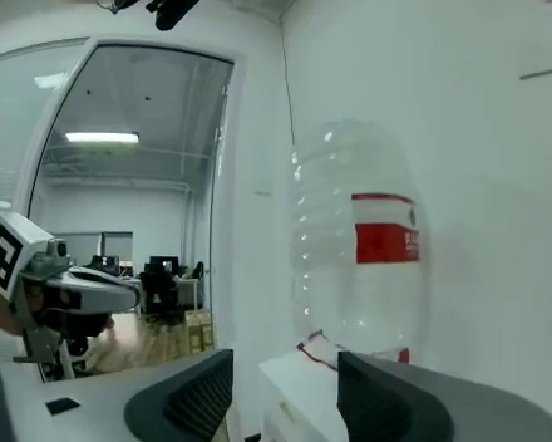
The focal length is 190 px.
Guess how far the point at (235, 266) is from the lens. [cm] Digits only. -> 82.4
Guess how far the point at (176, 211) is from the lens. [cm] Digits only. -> 412.0
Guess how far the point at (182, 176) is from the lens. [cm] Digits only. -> 412.9
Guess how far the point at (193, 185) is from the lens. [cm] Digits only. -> 426.0
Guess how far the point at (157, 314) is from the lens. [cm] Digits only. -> 301.7
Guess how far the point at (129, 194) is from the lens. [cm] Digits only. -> 377.1
